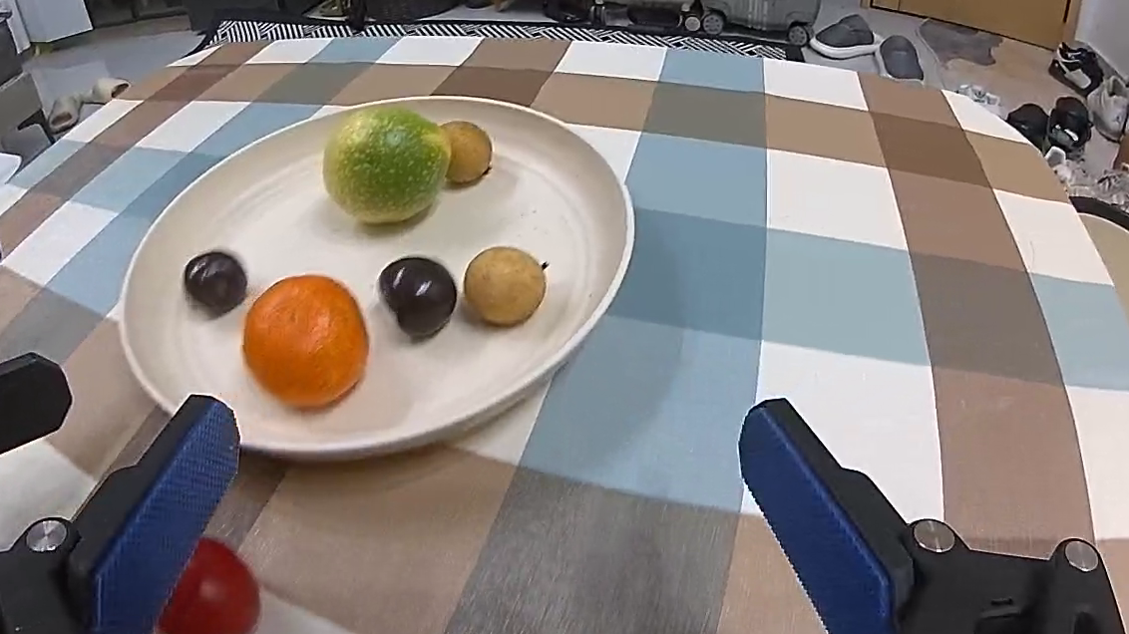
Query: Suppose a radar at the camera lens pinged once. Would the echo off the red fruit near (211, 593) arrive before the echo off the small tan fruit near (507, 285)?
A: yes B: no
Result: A
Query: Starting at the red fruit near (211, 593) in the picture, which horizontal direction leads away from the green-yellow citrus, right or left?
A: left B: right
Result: A
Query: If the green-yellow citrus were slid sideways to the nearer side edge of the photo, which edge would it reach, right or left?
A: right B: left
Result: B
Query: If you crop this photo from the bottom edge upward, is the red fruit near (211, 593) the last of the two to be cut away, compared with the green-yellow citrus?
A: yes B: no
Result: B
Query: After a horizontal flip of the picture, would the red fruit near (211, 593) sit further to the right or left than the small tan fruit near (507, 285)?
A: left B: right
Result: B
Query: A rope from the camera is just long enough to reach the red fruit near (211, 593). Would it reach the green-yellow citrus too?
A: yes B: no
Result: B
